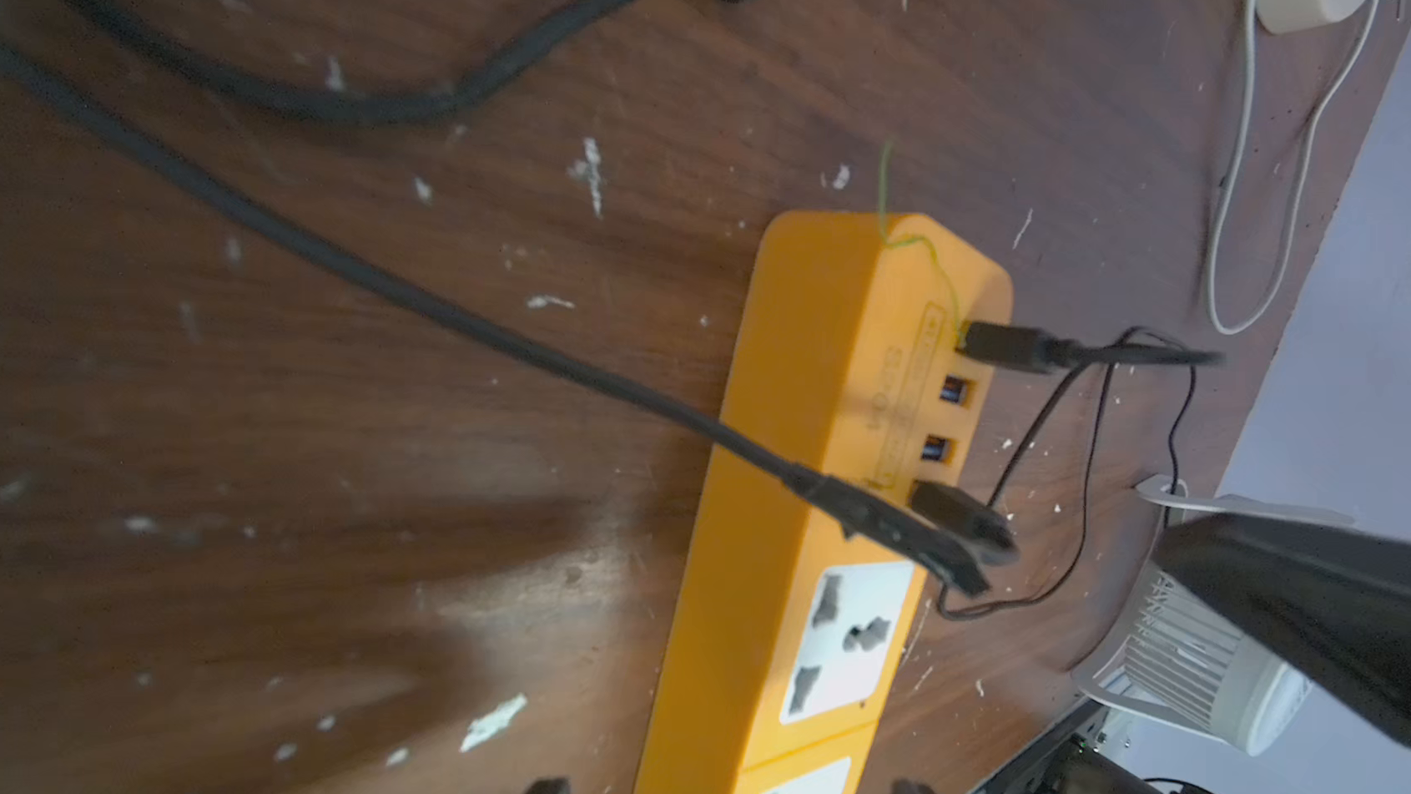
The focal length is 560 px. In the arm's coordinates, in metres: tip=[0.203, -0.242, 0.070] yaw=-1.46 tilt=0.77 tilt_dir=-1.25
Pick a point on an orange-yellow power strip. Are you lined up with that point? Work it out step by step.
Orange-yellow power strip: at (855, 391)
Spot straight below the gripper: (593, 664)
Offset right in the image: about 0.036 m
Offset up in the image: about 0.057 m
Image right, in the arm's axes = (cos(yaw), sin(yaw)) = (cos(-1.46), sin(-1.46)) = (0.111, -0.994)
Image up, in the arm's axes = (-sin(yaw), cos(yaw)) = (0.994, 0.111)
Move = offset right * image right + offset up * image up = 0.036 * (0.111, -0.994) + 0.057 * (0.994, 0.111) = (0.061, -0.029) m
New position = tip + move = (0.203, -0.242) + (0.061, -0.029) = (0.264, -0.271) m
Distance to move = sqrt(0.061^2 + (-0.029)^2) = 0.068 m
Lined up (within 0.02 m)? 0.068 >= 0.02, so no
